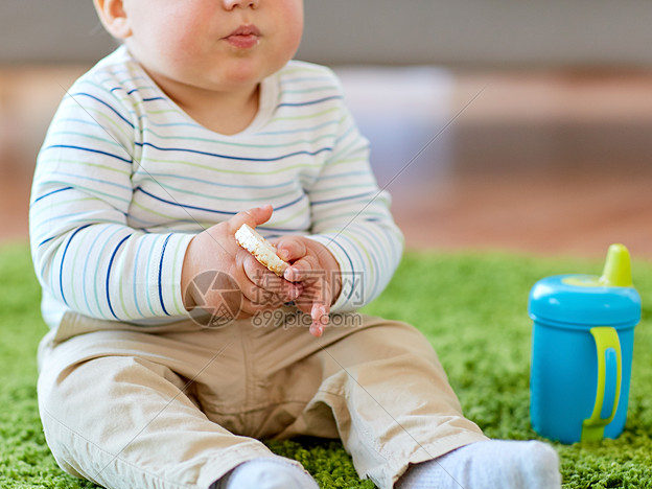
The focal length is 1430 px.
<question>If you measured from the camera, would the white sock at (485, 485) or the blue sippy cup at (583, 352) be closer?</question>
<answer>the white sock</answer>
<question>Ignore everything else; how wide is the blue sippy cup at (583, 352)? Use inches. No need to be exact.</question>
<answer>approximately 3 inches</answer>
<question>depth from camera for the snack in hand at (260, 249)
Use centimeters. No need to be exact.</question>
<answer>approximately 102 centimeters</answer>
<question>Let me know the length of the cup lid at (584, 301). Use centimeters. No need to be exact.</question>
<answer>approximately 9 centimeters</answer>
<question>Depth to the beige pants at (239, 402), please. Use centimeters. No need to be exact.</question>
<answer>approximately 112 centimeters</answer>
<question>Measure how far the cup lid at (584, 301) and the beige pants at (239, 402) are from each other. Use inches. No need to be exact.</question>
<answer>approximately 11 inches</answer>
